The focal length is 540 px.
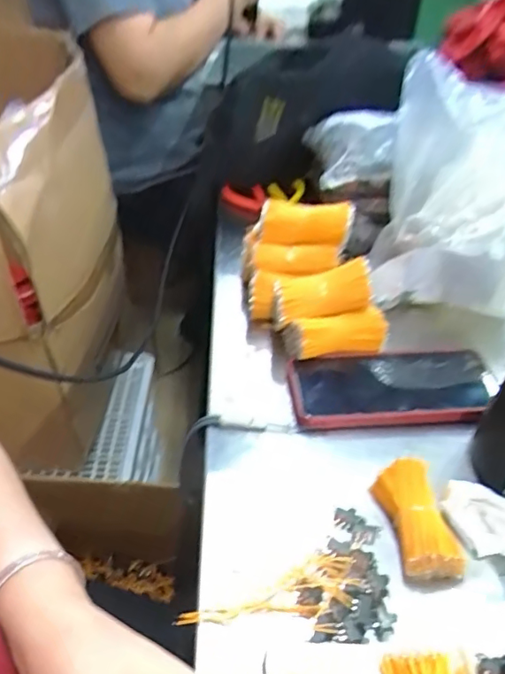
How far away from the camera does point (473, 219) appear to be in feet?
1.685

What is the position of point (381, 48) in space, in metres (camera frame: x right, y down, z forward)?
(0.137, -0.298, 0.706)

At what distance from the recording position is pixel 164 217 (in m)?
1.160

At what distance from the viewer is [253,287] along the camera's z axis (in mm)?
527

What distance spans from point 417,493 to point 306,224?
11.04 inches

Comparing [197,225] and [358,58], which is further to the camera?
[197,225]

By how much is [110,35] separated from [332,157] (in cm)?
57.6

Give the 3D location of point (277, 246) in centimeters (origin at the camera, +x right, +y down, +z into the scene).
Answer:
(2.1, -7.5, 54.1)

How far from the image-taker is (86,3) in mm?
1032

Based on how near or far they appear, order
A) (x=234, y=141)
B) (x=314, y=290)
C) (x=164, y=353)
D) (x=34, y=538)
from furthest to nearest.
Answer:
1. (x=164, y=353)
2. (x=234, y=141)
3. (x=314, y=290)
4. (x=34, y=538)

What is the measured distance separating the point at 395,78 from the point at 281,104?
0.409ft

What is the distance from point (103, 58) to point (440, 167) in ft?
2.388

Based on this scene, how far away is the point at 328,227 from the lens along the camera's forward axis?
53.4 cm

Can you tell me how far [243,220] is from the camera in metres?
0.723

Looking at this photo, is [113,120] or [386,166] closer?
[386,166]

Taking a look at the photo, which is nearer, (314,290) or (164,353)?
(314,290)

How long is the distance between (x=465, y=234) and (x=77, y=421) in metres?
0.632

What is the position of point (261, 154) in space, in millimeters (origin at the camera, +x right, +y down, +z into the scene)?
(7, -212, 760)

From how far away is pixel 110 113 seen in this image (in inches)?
42.58

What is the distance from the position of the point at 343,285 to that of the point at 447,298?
12.1cm

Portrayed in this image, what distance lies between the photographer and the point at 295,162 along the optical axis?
0.748 m

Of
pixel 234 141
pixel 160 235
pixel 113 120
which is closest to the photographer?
pixel 234 141

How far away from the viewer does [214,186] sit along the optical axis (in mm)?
784
